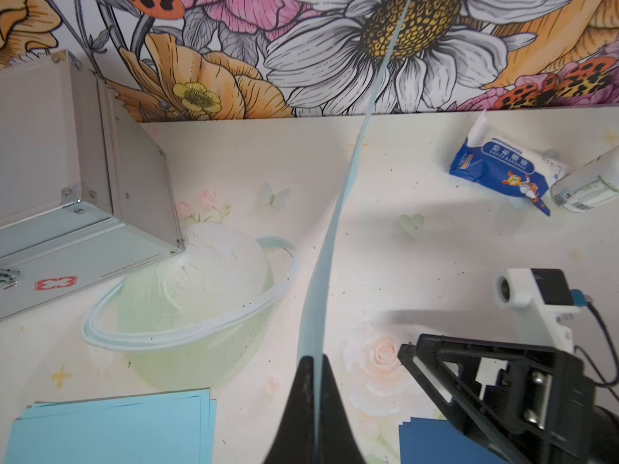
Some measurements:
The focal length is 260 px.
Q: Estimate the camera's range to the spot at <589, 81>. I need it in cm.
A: Approximately 36.4 cm.
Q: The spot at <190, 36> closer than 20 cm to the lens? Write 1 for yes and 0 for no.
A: 0
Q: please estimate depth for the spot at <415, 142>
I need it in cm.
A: Approximately 38.3 cm.
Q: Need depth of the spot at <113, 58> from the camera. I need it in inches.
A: Approximately 12.2 in.
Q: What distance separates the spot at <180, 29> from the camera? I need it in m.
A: Approximately 0.281 m.
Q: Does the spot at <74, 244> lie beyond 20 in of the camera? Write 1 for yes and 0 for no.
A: 0
